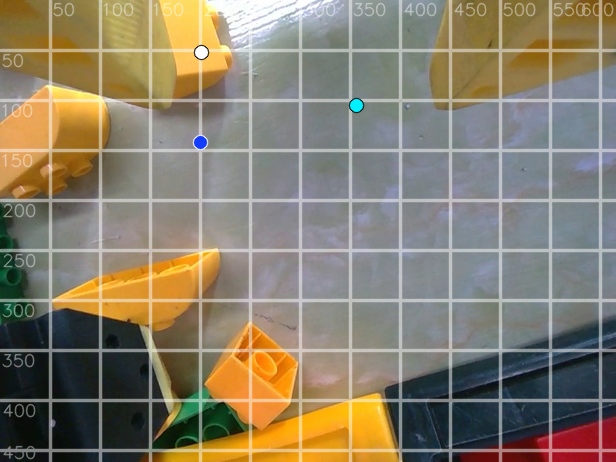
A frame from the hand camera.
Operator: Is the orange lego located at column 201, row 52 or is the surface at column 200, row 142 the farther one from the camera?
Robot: surface at column 200, row 142
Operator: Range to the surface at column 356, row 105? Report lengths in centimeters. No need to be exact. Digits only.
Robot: 16
